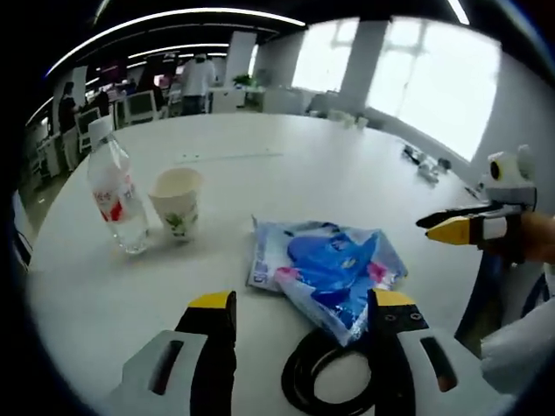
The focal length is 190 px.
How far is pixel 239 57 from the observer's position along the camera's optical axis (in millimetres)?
4081

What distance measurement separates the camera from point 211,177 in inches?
14.54

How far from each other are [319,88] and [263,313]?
13.302 feet

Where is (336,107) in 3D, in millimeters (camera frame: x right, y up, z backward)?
(757, 1353, -2129)

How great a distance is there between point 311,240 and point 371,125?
2.71m

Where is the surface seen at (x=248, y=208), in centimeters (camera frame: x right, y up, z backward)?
(-4.9, -0.1, -30.6)

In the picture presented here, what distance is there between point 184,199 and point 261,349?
17.7 centimetres

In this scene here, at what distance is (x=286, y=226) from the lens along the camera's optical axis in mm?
269

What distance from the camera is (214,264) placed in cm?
21.5

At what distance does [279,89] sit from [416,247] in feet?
6.75

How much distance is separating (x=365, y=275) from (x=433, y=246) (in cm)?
24.3

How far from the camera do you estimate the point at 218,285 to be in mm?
194

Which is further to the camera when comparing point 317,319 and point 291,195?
point 291,195

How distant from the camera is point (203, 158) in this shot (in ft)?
1.43

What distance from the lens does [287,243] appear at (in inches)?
9.70

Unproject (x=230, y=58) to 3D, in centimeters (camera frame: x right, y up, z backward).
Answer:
(-149.6, 435.1, -399.3)

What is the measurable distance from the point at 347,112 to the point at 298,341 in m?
2.67

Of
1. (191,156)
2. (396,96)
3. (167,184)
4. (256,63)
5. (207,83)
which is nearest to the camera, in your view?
(167,184)

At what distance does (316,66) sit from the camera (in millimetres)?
3063

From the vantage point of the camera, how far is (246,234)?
0.858 ft

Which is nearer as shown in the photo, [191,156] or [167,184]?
[167,184]

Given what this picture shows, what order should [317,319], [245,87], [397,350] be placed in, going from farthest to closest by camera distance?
[245,87]
[317,319]
[397,350]

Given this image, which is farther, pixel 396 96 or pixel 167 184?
pixel 396 96
